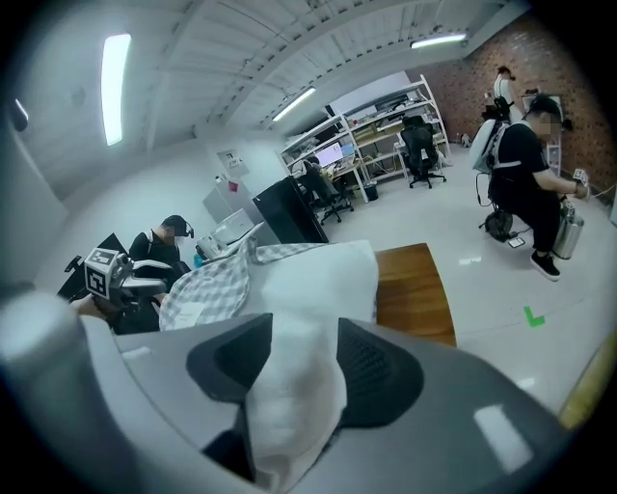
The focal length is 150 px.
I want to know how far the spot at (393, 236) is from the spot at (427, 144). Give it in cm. 159.1 centimeters
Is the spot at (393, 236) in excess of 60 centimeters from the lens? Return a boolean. true
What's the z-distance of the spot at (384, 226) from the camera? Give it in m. 1.649 meters
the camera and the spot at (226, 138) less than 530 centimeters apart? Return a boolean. true
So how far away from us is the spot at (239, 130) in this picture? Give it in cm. 247.6 centimeters
